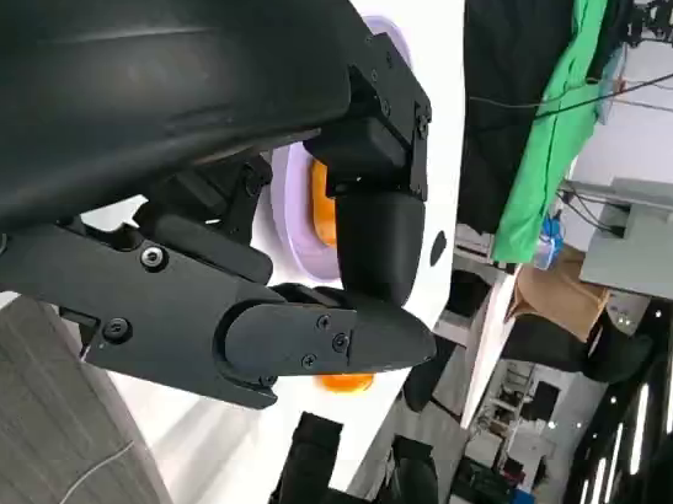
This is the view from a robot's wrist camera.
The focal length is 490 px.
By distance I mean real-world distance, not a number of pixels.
**Compute the norm of the vector from the point at <640, 207> to the point at <518, 387>. Reply in plain English.**
Taking depth into account, the point at <640, 207> and the point at <518, 387> are 12.7 ft apart.

**Find the distance between the point at <564, 380> and the camera. Reply in plain English.**
The picture puts the point at <564, 380> at a depth of 16.0 ft.

**Tell me how far it is between the point at <432, 166> and the point at <641, 193>. Reply in plain English.**
A string stretched from the point at <432, 166> to the point at <641, 193> would measure 3.6 ft.

**Camera distance of the point at <518, 387>? Reply in plain English.**
In camera coordinates, the point at <518, 387> has a depth of 15.8 ft.

**So how far away from us is the point at <640, 207> in this picture? Reply in plain English.**
From the lens, the point at <640, 207> is about 4.5 ft away.

**camera to the point at <641, 193> distance pls
Reply in plain English.**
The point at <641, 193> appears at a camera distance of 4.6 ft.

